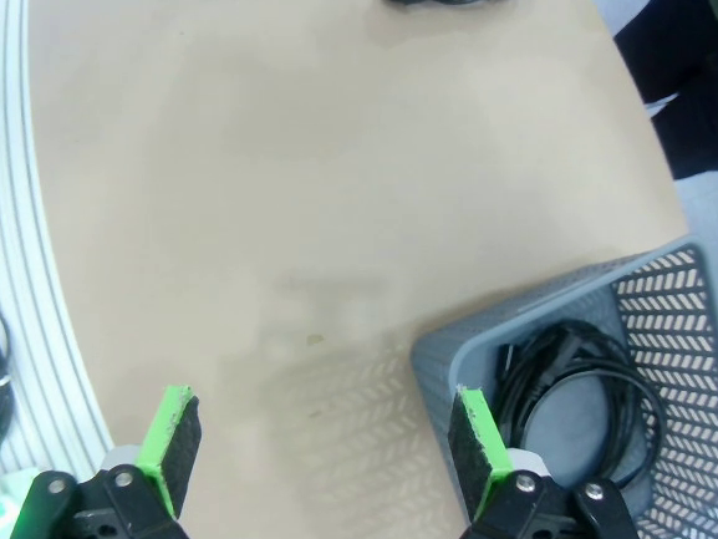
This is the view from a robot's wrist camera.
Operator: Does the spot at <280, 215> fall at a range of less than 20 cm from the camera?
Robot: no
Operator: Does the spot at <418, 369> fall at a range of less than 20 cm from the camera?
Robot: no
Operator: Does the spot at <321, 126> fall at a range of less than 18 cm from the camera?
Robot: no
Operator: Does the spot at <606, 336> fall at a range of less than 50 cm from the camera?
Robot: yes
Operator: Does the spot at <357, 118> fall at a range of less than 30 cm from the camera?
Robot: no
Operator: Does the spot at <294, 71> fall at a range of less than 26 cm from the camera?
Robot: no
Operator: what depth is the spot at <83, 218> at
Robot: 32.7 cm
